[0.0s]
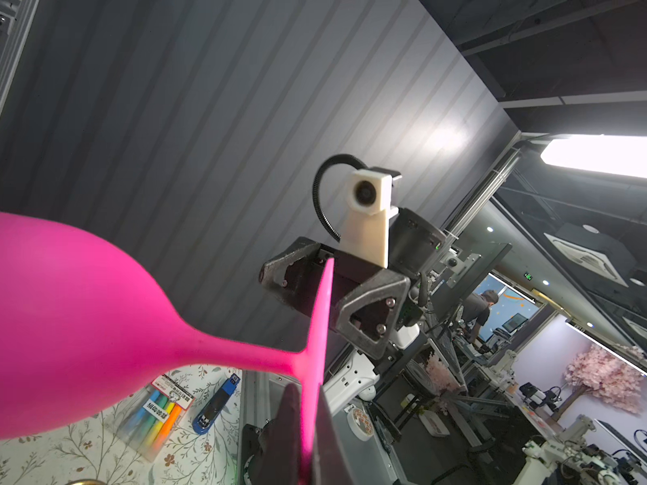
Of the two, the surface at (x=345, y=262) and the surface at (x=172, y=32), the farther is the surface at (x=172, y=32).
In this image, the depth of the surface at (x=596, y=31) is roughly 242.9 centimetres.
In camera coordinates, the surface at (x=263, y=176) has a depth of 64.0 centimetres.
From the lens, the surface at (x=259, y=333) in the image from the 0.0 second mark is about 79.6 centimetres away.
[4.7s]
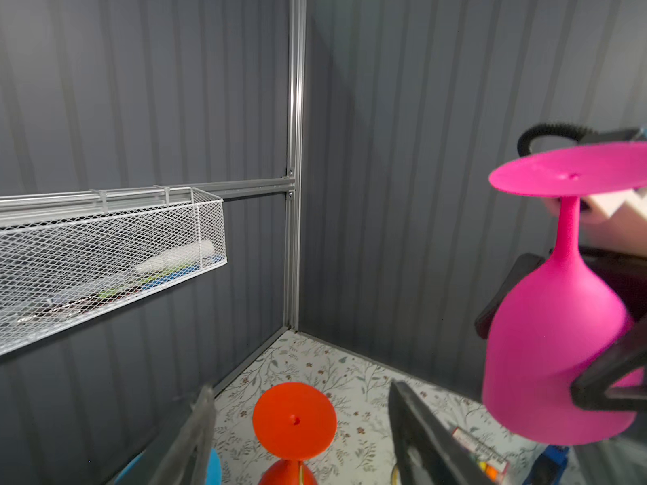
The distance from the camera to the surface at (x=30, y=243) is 25.3 centimetres.
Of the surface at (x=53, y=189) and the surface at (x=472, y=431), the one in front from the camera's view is the surface at (x=53, y=189).
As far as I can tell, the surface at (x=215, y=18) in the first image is 51.6 centimetres from the camera.
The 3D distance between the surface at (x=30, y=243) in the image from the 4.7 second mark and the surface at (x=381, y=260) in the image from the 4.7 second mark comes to 69.5 centimetres.
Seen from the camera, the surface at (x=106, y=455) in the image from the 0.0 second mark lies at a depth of 41.0 centimetres.
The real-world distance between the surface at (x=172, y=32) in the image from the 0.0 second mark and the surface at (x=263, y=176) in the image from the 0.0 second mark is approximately 31.1 centimetres.
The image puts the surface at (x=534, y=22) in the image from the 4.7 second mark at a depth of 54.1 centimetres.
